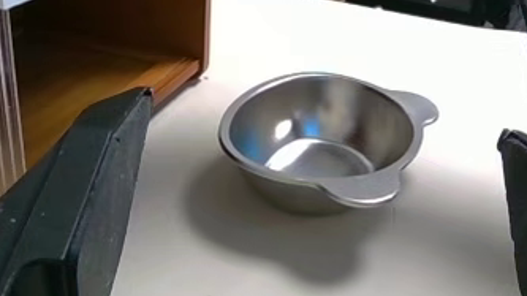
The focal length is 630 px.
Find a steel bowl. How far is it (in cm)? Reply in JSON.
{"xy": [325, 143], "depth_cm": 43.7}
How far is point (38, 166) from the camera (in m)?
0.08
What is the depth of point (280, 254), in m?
0.34
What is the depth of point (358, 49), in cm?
61.5
